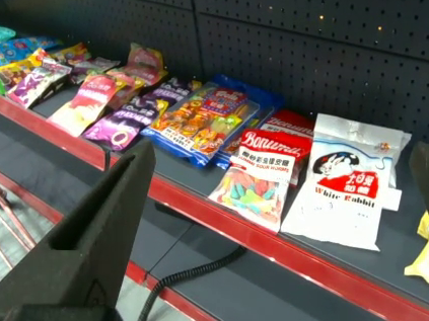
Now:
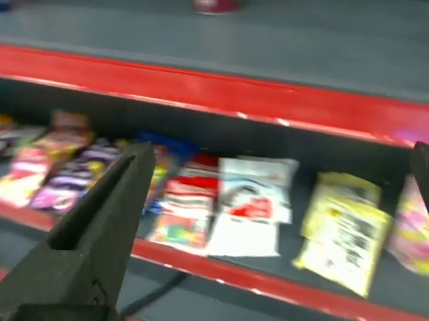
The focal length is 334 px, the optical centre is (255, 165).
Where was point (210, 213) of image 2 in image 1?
[292, 179]
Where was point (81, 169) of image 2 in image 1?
[147, 107]
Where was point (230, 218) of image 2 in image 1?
[319, 189]
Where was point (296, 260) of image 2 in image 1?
[406, 264]
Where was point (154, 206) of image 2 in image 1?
[221, 159]
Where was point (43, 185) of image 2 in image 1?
[103, 116]
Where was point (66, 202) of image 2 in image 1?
[121, 137]
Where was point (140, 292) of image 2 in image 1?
[186, 261]
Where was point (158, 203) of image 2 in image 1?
[227, 156]
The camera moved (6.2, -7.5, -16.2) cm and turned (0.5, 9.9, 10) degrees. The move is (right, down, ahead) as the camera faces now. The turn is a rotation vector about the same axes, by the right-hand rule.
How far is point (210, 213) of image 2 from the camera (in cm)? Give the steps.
Same point in image 1: (292, 179)
Lens distortion: small
Corrected for the turn = (292, 179) rotated by (-0.5, -9.9, -10) degrees = (237, 180)
Shift in y = 180 - 213 = -33 px
Pixels from centre = 180 - 165 = 15 px
Depth = (focal length × move down - pixels from centre × move ahead) / shift = (334 × (-7.5) - 15 × (-16.2)) / (-33) = (-2505 - (-243)) / (-33) = -2262 / (-33) = 68.5 cm
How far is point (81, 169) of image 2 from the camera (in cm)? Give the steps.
Same point in image 1: (147, 107)
Lens distortion: small
Corrected for the turn = (147, 107) rotated by (-0.5, -9.9, -10) degrees = (70, 132)
Shift in y = 132 - 169 = -37 px
Pixels from centre = 132 - 165 = -33 px
Depth = (focal length × move down - pixels from centre × move ahead) / shift = (334 × (-7.5) - (-33) × (-16.2)) / (-37) = (-2505 - 534.6) / (-37) = -3039.6 / (-37) = 82.2 cm
